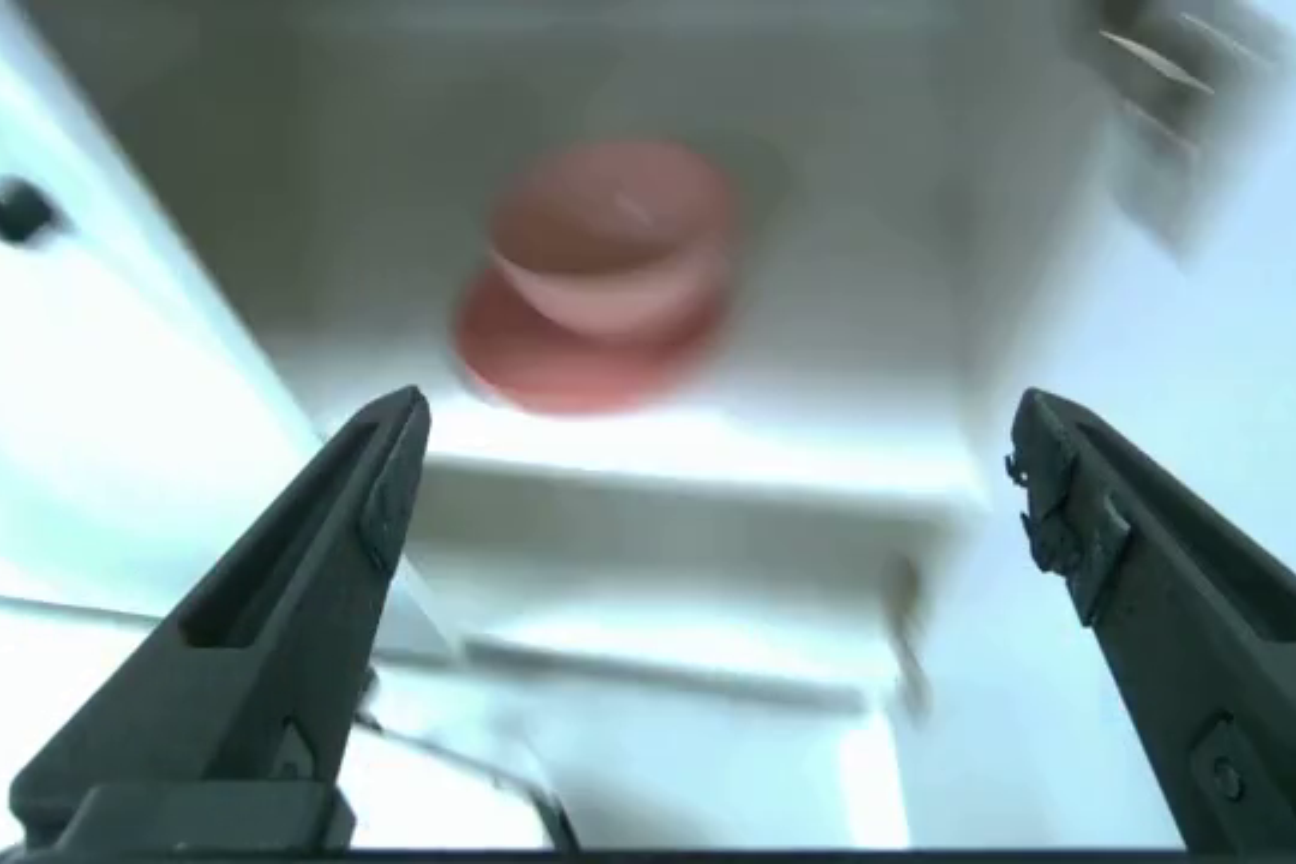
**Measure the width of the small pink dish @ x=615, y=219 from the image.
Options: 135 mm | 342 mm | 85 mm | 215 mm**
135 mm

